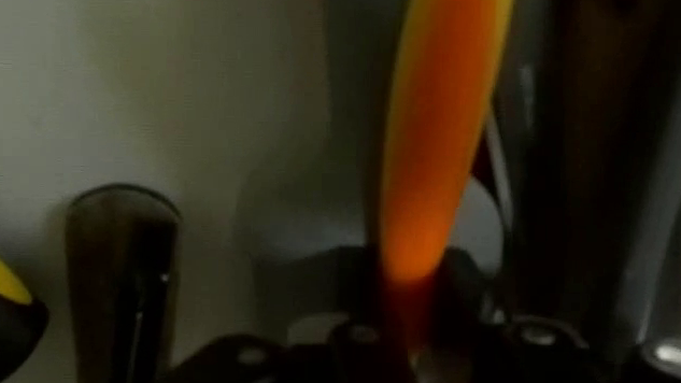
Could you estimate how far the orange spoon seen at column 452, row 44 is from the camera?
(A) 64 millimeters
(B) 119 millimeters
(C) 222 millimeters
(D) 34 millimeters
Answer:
(B) 119 millimeters
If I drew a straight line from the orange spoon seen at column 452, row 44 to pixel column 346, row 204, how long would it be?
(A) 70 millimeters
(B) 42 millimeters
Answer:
(B) 42 millimeters
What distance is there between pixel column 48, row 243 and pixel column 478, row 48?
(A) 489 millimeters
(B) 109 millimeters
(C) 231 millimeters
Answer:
(B) 109 millimeters
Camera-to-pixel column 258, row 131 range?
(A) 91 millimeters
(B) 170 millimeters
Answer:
(B) 170 millimeters
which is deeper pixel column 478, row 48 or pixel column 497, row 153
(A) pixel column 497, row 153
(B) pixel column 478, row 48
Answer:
(A) pixel column 497, row 153
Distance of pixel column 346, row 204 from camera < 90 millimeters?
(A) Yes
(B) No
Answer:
(B) No
